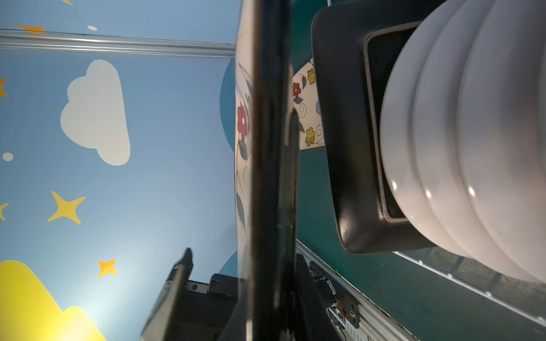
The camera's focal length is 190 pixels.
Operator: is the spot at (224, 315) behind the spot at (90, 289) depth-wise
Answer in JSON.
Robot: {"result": false}
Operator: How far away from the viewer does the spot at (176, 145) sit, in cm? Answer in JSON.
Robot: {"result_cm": 69.2}
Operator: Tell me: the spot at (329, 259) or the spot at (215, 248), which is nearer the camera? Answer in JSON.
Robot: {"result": "spot at (329, 259)"}
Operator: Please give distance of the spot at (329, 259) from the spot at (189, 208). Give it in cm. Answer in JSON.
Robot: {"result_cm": 51.1}
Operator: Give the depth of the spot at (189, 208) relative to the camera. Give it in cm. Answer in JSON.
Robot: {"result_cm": 70.8}
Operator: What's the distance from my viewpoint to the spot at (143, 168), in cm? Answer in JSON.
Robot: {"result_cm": 65.2}
